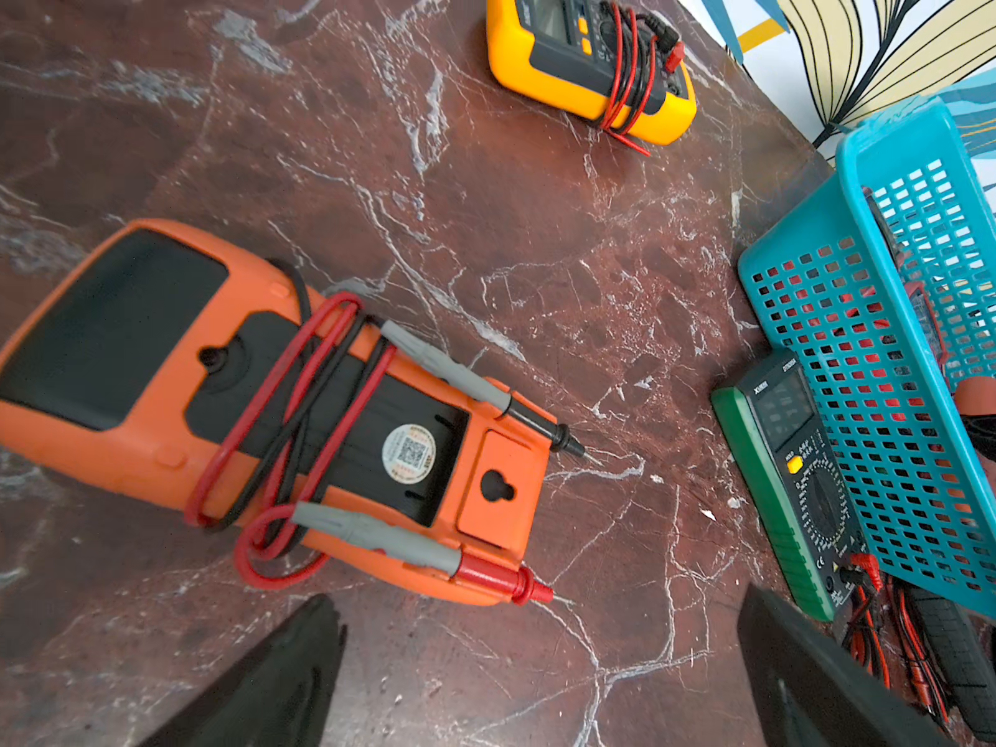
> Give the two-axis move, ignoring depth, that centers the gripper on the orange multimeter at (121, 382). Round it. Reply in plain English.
Just 5 in left and 1 in up.
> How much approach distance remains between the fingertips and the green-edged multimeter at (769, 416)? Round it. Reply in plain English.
Roughly 7 in ahead of the tips.
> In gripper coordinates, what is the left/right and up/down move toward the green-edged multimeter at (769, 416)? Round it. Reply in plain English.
Move 6 in right and 3 in down.
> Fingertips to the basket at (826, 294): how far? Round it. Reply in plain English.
I'd put it at 11 in.
